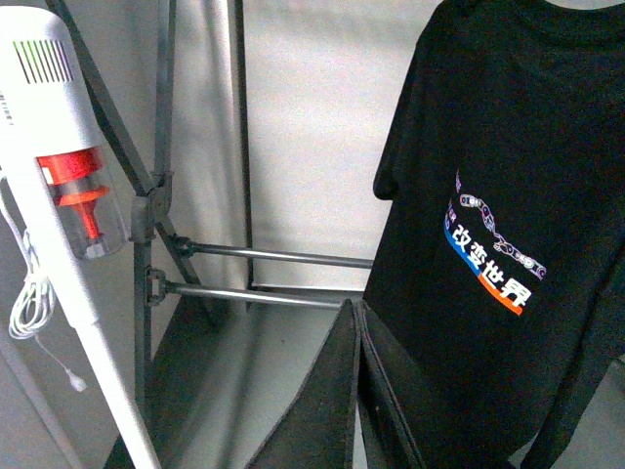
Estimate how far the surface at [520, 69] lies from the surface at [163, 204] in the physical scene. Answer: 87.9 cm.
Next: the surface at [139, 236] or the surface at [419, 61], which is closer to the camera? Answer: The surface at [419, 61].
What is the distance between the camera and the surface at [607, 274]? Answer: 29.4 cm.
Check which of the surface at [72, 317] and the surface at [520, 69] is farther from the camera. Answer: The surface at [72, 317].
